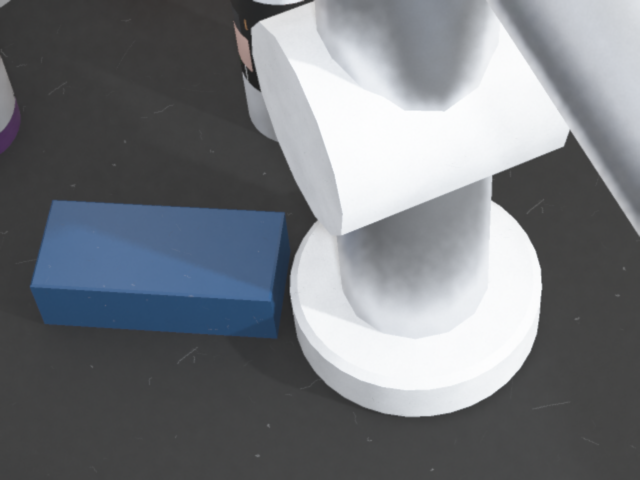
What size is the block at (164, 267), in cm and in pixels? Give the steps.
True span ≈ 13.0 cm
Edge pixels: (37, 260), (286, 275)
Span in pixels = √((286 − 37)² + (275 − 260)²) = 249 px
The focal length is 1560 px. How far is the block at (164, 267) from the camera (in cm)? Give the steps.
Distance = focal length × true span / span in pixels = 1560 × 13.0 / 249 = 81.4 cm
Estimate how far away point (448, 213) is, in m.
0.687
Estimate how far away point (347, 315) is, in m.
0.779
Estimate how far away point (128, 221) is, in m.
0.818
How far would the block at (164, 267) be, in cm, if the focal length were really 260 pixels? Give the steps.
Distance = focal length × true span / span in pixels = 260 × 13.0 / 249 = 13.6 cm
